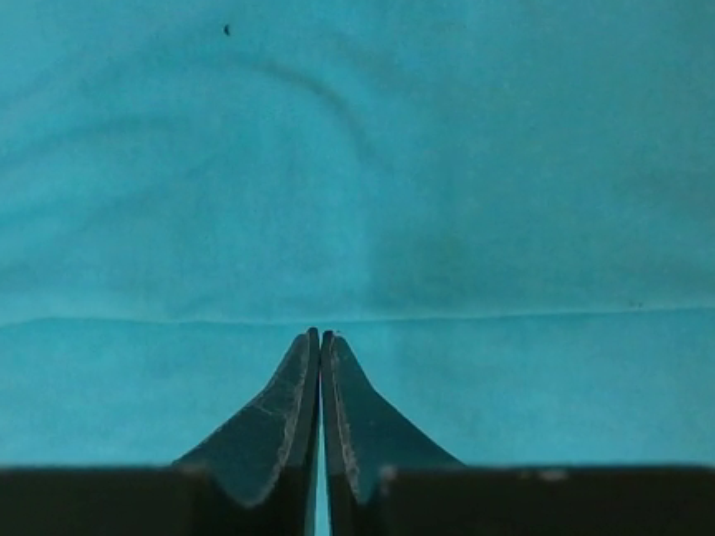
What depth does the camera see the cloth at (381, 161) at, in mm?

177 mm

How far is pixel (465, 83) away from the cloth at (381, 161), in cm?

3.0 cm

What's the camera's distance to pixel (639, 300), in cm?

17.9 cm

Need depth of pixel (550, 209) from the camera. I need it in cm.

17.5 cm

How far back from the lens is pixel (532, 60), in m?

0.166 m

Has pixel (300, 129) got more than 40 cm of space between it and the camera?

nope

